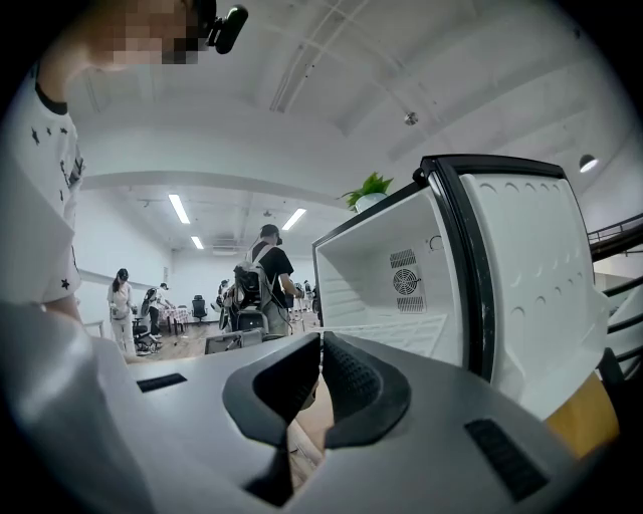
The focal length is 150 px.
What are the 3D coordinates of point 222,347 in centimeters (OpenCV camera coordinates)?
(-13.8, 12.5, 16.8)

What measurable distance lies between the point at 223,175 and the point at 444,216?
1537 mm

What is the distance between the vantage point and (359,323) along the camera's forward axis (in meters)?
0.50

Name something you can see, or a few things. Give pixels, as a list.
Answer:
- door (532, 270)

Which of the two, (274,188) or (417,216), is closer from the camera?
(417,216)

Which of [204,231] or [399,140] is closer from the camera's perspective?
[399,140]

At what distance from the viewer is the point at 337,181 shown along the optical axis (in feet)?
6.02

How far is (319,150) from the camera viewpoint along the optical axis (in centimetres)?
179.2

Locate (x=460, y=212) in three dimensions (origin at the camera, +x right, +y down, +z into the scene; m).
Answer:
(0.160, -0.052, 0.137)

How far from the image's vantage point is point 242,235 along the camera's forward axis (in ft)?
14.57

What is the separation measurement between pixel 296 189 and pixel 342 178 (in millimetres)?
746

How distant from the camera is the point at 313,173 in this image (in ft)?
5.42

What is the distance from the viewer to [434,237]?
1.166 ft

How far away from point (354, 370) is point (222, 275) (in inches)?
240.54

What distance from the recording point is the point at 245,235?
4.45 metres

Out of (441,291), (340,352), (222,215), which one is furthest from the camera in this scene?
(222,215)

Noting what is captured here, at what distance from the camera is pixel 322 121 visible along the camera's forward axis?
1.98m

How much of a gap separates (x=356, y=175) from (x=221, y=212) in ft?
10.41
